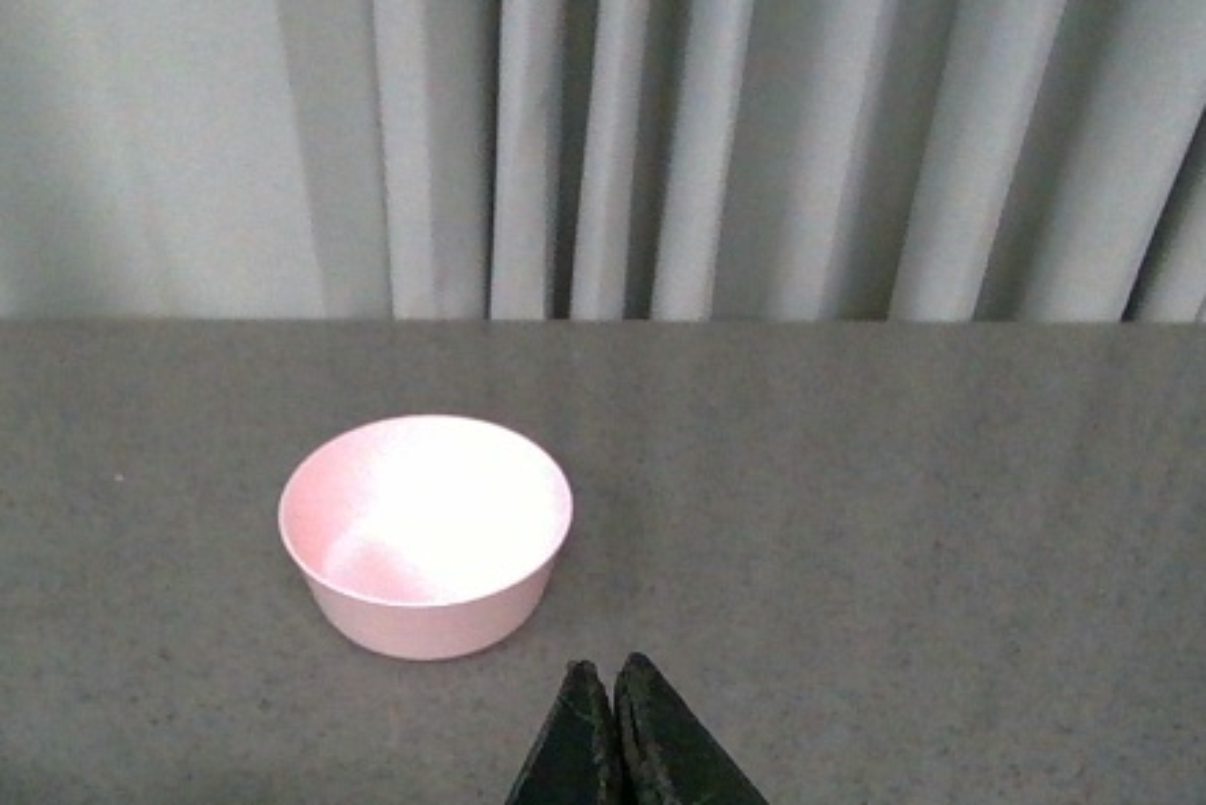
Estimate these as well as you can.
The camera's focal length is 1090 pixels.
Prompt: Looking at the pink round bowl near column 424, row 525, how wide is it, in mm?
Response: 116 millimetres

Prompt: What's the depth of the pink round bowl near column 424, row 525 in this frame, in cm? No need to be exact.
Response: 50 centimetres

